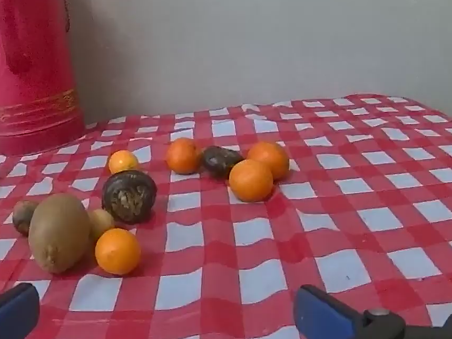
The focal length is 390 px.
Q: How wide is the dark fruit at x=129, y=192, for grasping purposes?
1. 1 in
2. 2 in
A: 2
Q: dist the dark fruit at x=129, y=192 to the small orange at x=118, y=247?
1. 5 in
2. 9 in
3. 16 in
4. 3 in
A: 4
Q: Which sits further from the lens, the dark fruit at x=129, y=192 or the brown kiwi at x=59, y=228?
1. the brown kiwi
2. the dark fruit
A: 2
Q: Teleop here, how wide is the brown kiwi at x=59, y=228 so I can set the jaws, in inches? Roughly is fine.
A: 2 in
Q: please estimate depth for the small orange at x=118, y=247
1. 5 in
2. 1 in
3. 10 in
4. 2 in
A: 3
